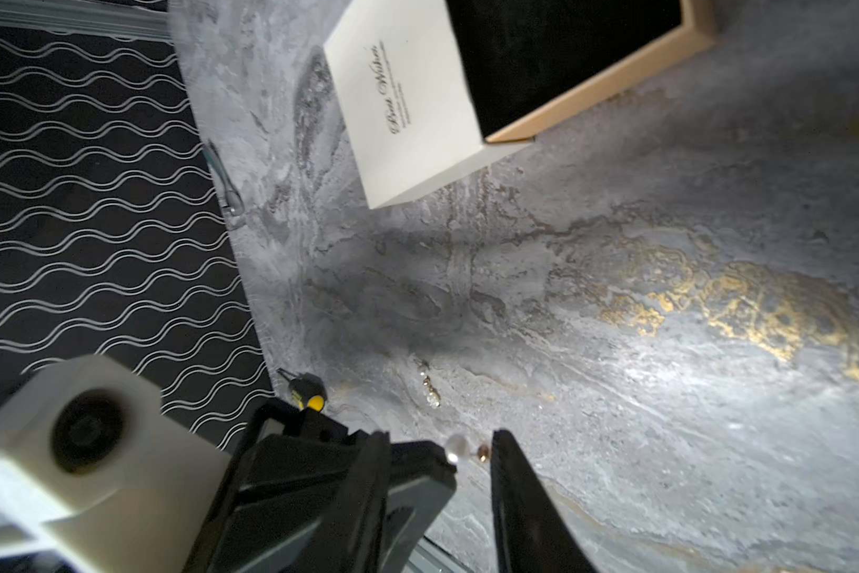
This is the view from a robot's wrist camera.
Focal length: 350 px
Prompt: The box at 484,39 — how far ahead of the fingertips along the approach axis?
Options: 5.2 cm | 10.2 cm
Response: 10.2 cm

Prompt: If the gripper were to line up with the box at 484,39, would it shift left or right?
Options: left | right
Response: right

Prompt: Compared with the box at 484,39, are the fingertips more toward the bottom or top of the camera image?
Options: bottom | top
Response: bottom

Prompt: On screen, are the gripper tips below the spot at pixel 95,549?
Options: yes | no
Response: no

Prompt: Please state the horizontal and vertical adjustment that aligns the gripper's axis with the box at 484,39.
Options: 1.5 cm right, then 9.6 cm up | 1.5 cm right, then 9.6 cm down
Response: 1.5 cm right, then 9.6 cm up

